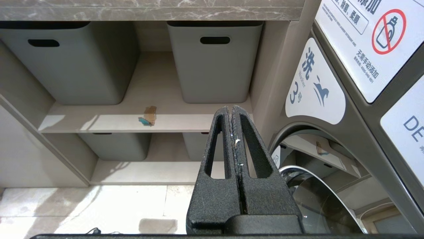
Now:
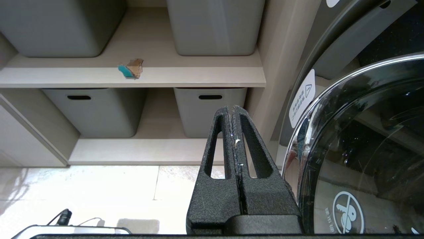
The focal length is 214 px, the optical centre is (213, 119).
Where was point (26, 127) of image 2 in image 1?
[61, 159]
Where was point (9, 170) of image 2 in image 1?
[40, 189]
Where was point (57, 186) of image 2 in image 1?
[81, 204]
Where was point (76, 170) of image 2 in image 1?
[96, 189]
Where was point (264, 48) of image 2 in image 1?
[253, 101]
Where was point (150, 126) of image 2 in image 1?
[158, 150]
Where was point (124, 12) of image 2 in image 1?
[137, 58]
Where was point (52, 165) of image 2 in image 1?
[76, 185]
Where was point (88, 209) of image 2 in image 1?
[109, 224]
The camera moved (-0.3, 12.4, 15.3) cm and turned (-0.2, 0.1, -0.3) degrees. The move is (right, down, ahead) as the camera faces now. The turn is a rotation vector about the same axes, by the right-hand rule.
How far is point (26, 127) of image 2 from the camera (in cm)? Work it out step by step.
Match in image 1: (61, 159)
Lens distortion: small
Without the rotation = (61, 159) rotated by (0.2, -0.1, 0.3) degrees = (60, 157)
Disparity in x = 60 - 26 = 34 px
Pixels from centre = 60 - 213 = -153 px
Depth = (focal length × move right - pixels from centre × move ahead) / disparity = (214 × (-0.3) - (-153) × 15.3) / 34 = (-64.2 - (-2340.9)) / 34 = 2276.7 / 34 = 67.0 cm
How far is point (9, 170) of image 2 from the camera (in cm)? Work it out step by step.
Match in image 1: (40, 189)
Lens distortion: too large to triangulate
Estimated depth ≈ 86.6 cm
